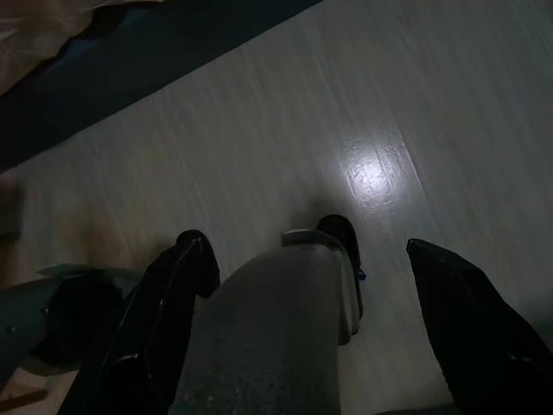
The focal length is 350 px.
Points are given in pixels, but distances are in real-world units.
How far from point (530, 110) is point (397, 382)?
48.6 centimetres

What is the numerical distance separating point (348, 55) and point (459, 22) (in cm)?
17.4

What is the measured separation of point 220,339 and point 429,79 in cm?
57.3

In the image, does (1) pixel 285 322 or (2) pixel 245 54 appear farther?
(2) pixel 245 54

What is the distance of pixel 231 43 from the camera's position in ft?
2.00

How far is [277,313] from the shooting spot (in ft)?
0.43

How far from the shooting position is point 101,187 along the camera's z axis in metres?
0.69

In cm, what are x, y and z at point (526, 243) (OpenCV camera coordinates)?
(39.1, 6.7, 53.4)

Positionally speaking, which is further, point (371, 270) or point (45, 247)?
point (45, 247)

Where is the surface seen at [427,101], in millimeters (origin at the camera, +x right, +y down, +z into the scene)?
(244, -160, 555)

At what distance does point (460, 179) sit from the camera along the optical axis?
550mm

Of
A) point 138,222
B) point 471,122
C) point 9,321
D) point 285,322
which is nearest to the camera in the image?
point 285,322

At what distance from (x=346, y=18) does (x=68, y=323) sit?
22.76 inches

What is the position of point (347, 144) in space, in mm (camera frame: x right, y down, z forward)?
(122, -95, 585)

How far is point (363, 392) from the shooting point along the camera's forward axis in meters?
0.59

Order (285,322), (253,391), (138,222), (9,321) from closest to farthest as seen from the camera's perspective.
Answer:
(253,391), (285,322), (9,321), (138,222)

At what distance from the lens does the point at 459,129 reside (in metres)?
0.55

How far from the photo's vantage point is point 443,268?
8.9cm

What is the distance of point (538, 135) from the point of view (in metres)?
0.53

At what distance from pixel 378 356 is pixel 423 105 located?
16.81 inches

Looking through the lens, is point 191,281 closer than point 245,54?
Yes

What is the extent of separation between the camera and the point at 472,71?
21.23 inches

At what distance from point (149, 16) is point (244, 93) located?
0.19 m
